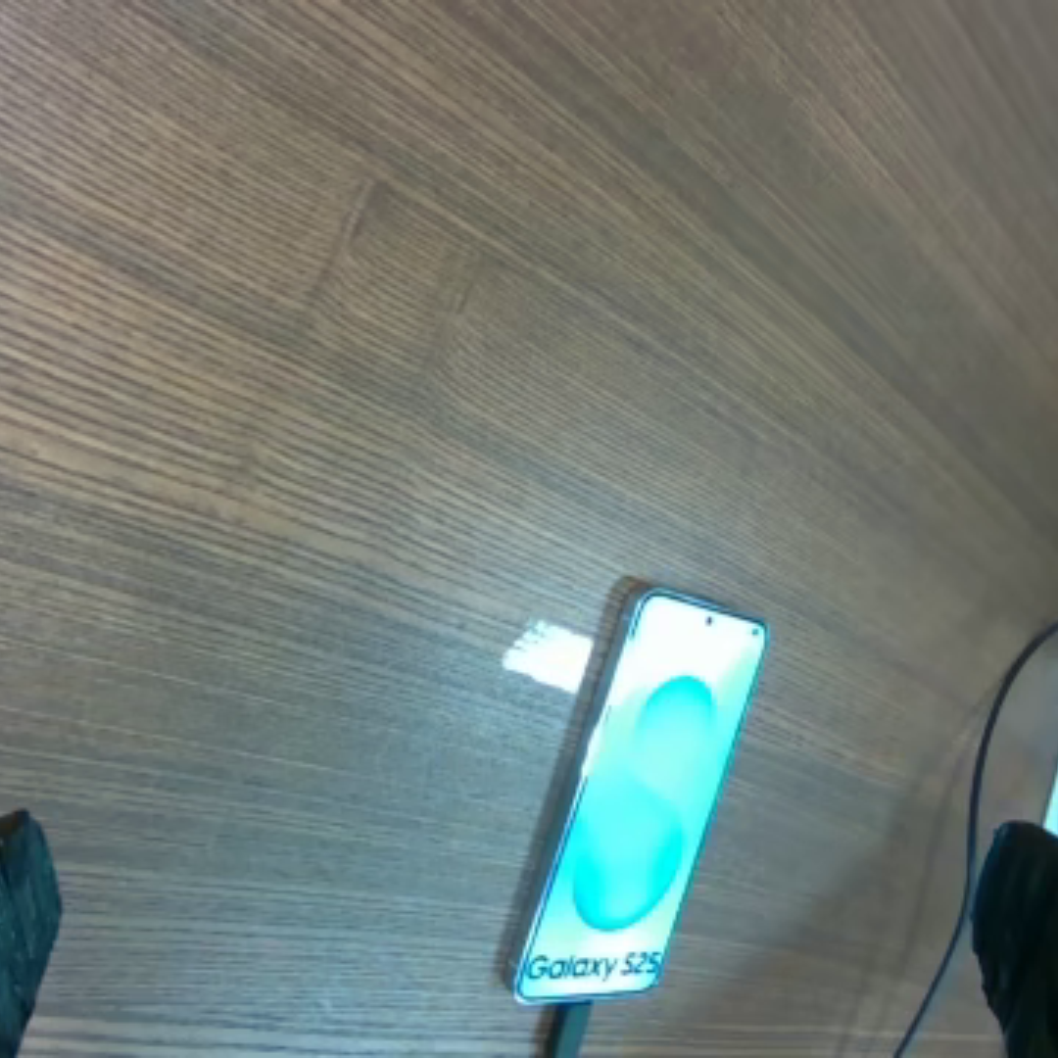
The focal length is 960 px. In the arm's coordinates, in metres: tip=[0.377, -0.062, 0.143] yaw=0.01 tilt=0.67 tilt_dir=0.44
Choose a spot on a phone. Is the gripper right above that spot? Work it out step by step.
Phone: pixel (689, 656)
Going straight down, the gripper lands at: (125, 565)
Error right in the picture ≈ 0.180 m
Error up in the picture ≈ -0.054 m
Picture right, in the arm's axes = (cos(yaw), sin(yaw)) = (cos(0.01), sin(0.01)) = (1.000, 0.010)
Picture up, in the arm's axes = (-sin(yaw), cos(yaw)) = (-0.010, 1.000)
Move = error right × picture right + error up × picture up = 0.180 × (1.000, 0.010) + (-0.054) × (-0.010, 1.000) = (0.181, -0.052) m
Target = tip + move = (0.377, -0.062) + (0.181, -0.052) = (0.558, -0.114) m
Distance to move = √(0.181² + (-0.052)²) = 0.188 m
Lined up (within 0.02 m)? 0.188 ≥ 0.02, so no
